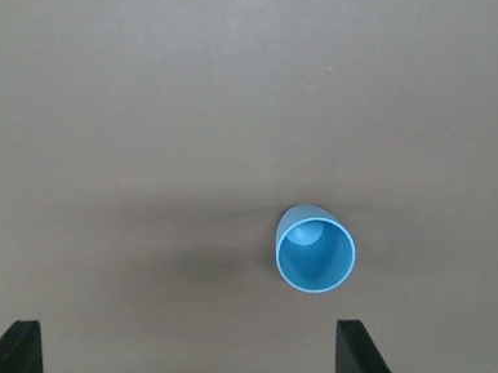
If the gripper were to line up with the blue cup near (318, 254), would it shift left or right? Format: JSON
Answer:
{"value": "right"}
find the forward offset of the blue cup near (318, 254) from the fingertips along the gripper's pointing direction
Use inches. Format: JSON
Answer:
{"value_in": 15.7}
